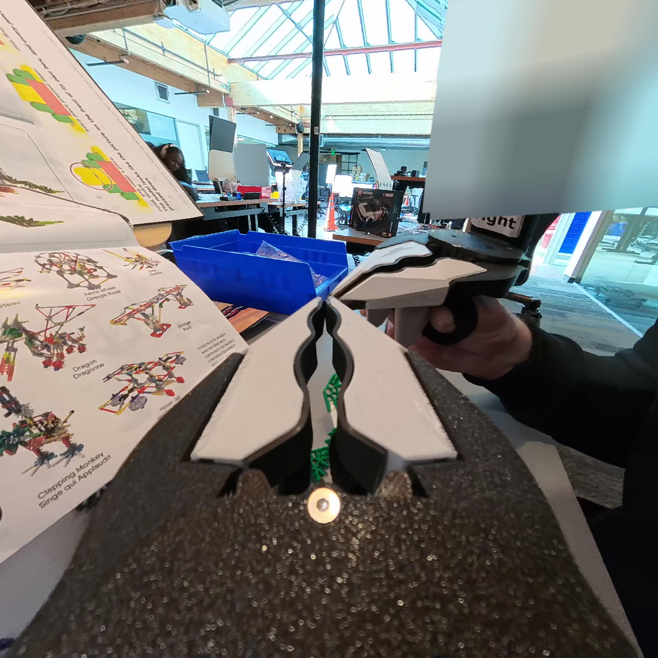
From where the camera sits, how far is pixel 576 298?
2948mm

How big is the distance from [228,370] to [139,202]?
0.928 ft

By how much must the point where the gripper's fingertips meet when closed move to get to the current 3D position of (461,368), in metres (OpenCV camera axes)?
(0.117, 0.050, 0.094)

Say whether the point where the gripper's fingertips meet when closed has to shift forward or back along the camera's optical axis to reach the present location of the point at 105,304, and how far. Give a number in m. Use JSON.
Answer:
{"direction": "forward", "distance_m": 0.019}

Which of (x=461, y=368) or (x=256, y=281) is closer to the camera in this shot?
(x=461, y=368)

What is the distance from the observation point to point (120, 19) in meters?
4.055

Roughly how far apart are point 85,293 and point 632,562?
0.406m

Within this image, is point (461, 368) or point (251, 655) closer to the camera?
point (251, 655)

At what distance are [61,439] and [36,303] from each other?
0.076 meters

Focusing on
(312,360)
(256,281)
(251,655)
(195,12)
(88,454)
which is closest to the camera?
(251,655)

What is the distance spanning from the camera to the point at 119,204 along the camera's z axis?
0.259 metres

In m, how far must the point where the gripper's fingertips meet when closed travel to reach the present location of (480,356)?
0.160

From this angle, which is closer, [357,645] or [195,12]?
[357,645]

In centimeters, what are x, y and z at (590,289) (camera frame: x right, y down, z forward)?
(310.2, -46.6, 327.7)

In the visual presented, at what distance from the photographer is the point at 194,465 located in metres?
0.062

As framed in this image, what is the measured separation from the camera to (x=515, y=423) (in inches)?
11.77

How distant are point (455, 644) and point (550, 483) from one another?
0.281 m

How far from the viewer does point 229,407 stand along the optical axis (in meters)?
0.075

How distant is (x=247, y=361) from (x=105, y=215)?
219mm

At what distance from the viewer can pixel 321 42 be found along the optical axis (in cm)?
118.8

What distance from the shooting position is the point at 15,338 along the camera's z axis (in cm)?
13.5

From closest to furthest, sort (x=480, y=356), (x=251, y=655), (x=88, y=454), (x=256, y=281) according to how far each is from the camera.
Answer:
(x=251, y=655) < (x=88, y=454) < (x=480, y=356) < (x=256, y=281)

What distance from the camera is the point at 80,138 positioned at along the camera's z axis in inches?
10.32

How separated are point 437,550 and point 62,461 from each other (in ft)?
0.537

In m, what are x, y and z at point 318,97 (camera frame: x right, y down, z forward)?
(-0.049, -1.078, 1.284)

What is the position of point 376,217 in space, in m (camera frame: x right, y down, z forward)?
(0.302, -0.708, 1.746)

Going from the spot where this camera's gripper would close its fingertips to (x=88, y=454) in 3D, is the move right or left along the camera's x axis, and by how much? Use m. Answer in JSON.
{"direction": "left", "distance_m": 0.116}
